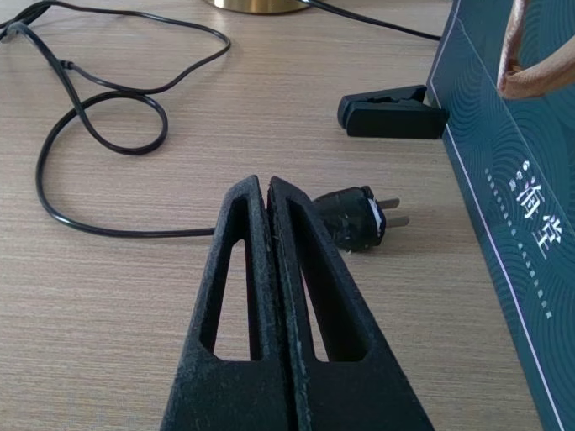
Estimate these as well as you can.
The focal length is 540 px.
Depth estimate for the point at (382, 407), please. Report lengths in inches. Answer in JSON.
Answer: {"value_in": 3.0}
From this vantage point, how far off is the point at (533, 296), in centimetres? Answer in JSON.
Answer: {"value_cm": 24.1}
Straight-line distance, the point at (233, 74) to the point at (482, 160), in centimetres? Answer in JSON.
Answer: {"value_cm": 18.3}
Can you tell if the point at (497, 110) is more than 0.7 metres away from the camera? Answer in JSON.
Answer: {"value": false}
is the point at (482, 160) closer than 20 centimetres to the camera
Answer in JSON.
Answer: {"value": false}
